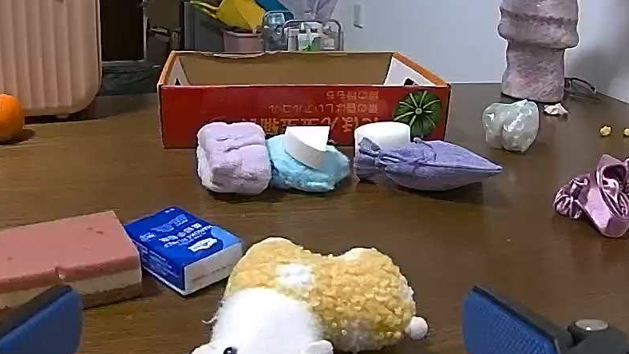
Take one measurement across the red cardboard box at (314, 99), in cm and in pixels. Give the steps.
Physical span ≈ 32.3 cm
Opposite edges: (159, 99), (449, 99)
Span in the image = 449 − 159 = 290 px
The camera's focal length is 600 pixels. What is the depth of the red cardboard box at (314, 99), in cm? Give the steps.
Depth = focal length × physical span / span in the image = 600 × 32.3 / 290 = 66.8 cm
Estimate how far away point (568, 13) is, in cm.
84.5
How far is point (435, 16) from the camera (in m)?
1.67
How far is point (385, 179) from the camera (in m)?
0.58
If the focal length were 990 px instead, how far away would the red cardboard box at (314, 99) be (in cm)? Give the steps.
Depth = focal length × physical span / span in the image = 990 × 32.3 / 290 = 110.3 cm
